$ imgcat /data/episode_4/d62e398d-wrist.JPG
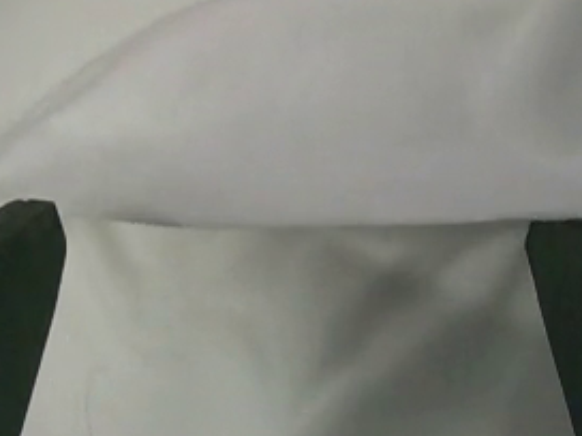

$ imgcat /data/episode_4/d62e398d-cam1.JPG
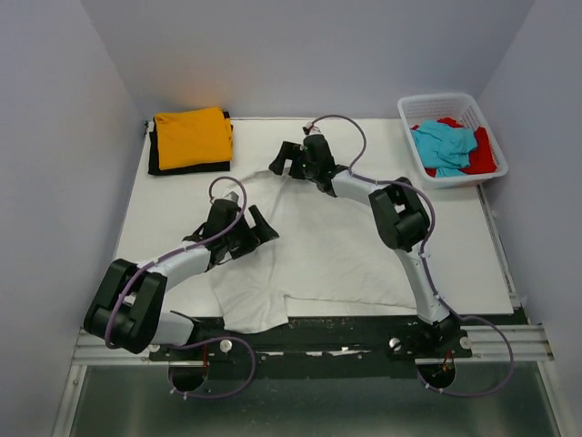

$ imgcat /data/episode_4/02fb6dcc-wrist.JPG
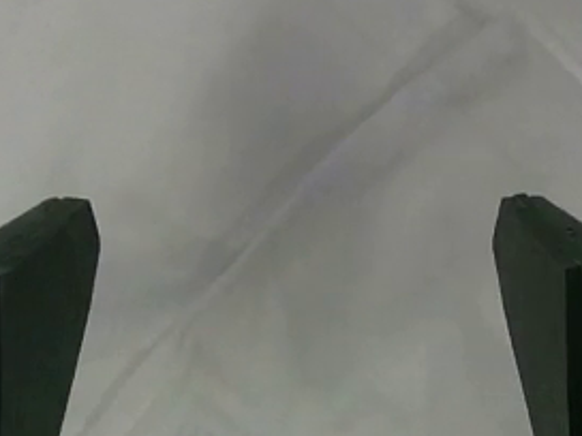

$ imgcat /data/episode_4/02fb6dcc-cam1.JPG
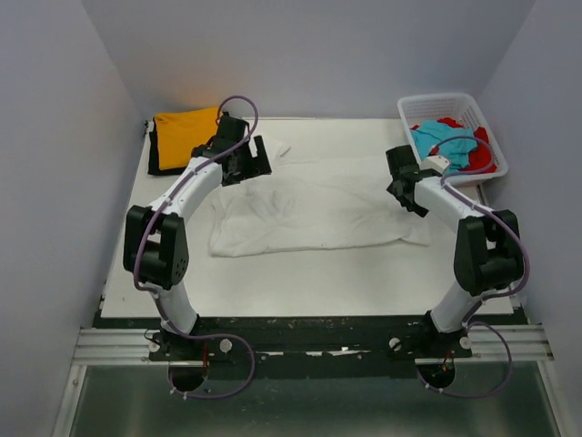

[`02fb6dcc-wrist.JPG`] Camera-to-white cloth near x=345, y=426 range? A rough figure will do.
approx. 23 cm
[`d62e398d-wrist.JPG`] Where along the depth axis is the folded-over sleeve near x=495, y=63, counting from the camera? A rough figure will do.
approx. 15 cm
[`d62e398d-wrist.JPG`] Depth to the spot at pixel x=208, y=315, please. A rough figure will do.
approx. 19 cm
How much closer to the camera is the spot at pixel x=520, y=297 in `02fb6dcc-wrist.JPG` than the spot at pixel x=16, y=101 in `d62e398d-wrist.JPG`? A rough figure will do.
10 cm
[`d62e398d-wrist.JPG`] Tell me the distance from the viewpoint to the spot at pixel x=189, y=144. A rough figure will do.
approx. 18 cm
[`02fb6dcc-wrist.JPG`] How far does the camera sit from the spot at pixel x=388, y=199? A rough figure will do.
approx. 21 cm
